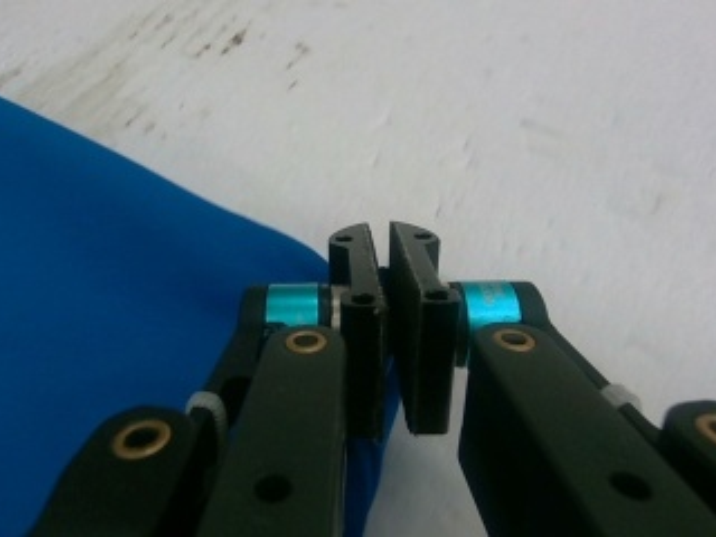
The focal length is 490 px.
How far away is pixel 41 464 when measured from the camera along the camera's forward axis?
0.10 m

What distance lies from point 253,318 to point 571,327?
0.253 feet

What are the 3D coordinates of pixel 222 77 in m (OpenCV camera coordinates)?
(-0.054, -0.076, 0.191)

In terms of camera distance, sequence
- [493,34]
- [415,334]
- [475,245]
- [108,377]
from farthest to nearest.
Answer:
[493,34] → [475,245] → [108,377] → [415,334]

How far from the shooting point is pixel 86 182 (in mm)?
162

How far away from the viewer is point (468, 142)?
0.15 metres

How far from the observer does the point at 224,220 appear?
0.14 meters

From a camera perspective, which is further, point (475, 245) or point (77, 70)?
point (77, 70)

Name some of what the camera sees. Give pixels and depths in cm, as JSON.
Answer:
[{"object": "blue cloth", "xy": [25, 278], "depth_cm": 14.2}]

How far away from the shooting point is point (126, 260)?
13.9cm

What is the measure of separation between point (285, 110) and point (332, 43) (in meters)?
0.04

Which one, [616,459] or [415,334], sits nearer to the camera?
[616,459]

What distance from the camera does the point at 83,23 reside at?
9.06 inches

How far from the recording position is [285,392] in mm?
60

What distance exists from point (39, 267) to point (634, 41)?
20.8 cm

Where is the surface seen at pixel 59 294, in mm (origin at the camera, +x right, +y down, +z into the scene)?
(-86, 7, 135)

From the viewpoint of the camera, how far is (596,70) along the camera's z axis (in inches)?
6.43

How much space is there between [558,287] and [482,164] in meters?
0.04
